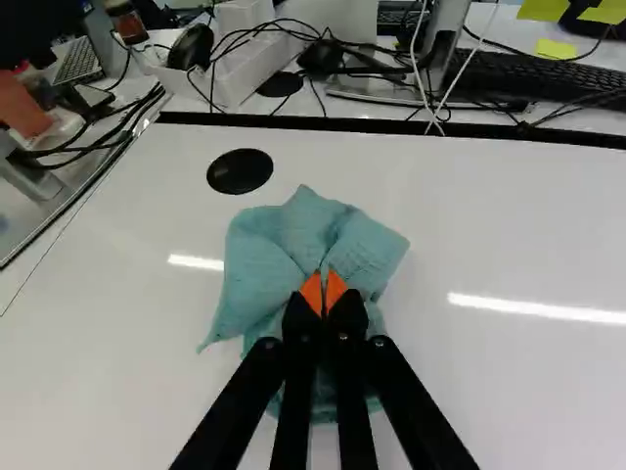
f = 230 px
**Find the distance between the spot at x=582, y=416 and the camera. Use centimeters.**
16 centimeters

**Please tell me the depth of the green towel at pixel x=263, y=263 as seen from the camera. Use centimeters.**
20 centimeters

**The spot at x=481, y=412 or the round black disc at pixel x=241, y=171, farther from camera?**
The round black disc at pixel x=241, y=171

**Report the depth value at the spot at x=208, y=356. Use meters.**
0.19 meters

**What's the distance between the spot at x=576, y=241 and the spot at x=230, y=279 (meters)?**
0.35 meters

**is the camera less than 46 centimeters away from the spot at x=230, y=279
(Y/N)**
Y

